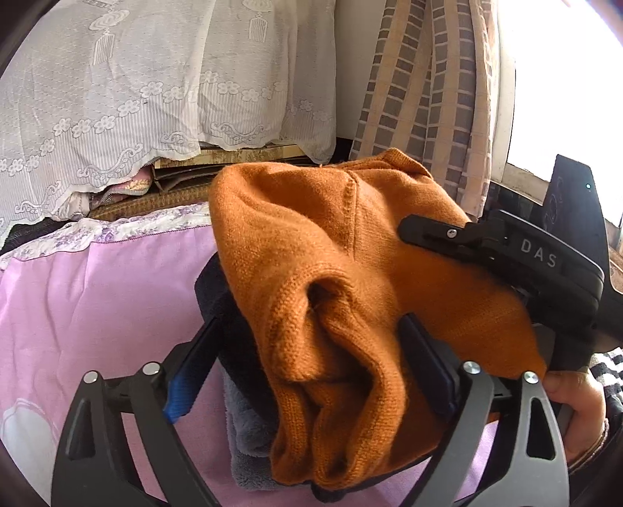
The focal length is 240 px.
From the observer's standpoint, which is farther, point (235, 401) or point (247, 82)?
point (247, 82)

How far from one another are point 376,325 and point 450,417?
0.159ft

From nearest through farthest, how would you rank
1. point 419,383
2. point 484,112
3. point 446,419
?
point 446,419 → point 419,383 → point 484,112

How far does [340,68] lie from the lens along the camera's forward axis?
593 mm

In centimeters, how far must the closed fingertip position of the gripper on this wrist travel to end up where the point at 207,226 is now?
29.6

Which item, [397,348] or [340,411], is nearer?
[340,411]

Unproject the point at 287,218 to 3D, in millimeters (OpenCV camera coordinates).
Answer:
(-10, -17, 105)

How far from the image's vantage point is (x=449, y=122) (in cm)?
37.7

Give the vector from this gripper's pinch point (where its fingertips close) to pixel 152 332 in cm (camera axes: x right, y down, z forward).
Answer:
(-16.8, 4.7, 7.7)

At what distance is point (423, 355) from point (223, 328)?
0.094 meters

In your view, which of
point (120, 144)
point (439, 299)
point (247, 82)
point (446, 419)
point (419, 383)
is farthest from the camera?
point (247, 82)

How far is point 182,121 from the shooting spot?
394mm

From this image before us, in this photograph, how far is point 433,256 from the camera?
0.115 m

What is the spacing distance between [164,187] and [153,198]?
0.131 ft

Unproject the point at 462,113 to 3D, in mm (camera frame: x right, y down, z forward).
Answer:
(310, -288, 348)

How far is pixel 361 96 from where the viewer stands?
593 mm

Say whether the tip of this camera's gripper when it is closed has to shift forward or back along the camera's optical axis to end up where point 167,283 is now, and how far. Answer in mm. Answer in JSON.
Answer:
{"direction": "forward", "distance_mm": 137}

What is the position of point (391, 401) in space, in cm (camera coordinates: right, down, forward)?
(2.8, 5.0, 6.8)

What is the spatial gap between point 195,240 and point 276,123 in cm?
41.2

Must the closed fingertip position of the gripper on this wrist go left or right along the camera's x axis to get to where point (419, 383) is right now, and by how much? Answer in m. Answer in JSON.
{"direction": "right", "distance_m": 0.043}

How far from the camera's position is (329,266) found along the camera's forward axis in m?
0.083

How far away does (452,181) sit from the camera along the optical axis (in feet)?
1.369

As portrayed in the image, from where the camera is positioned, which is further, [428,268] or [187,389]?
[428,268]

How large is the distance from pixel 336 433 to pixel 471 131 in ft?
1.719

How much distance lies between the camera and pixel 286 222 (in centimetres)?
10.1

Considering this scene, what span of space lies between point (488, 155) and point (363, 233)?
0.420 meters

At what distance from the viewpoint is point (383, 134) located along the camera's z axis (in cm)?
51.4
